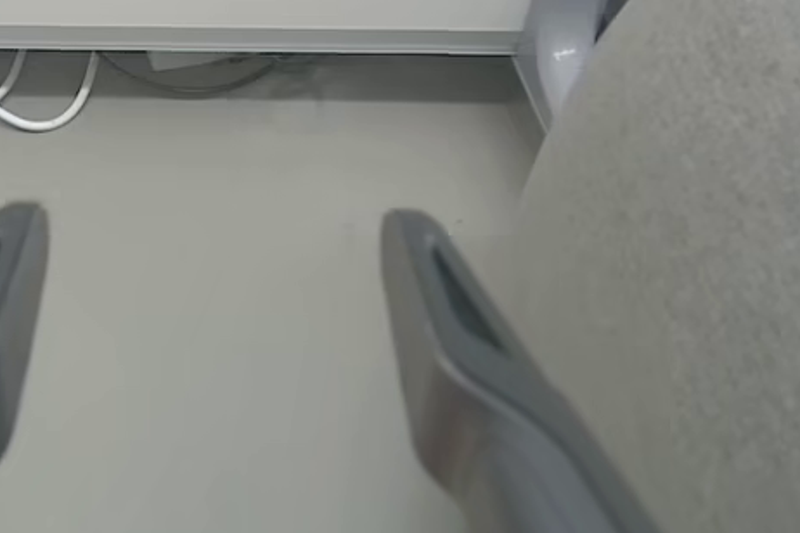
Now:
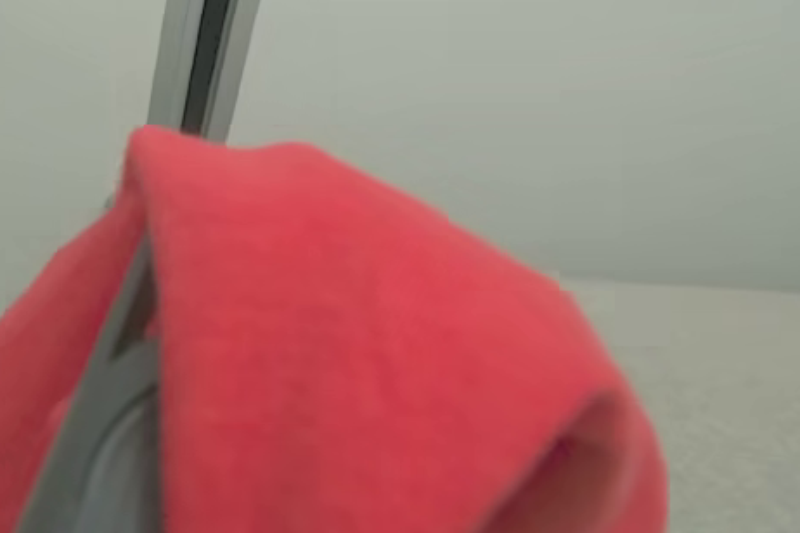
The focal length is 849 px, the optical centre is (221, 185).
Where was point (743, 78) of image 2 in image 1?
out of view
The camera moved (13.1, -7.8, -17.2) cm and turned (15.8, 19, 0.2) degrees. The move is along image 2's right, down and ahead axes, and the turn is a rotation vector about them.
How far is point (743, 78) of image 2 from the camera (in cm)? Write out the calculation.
In image 1: out of view, so can't triangulate
Depth ≈ 83.2 cm
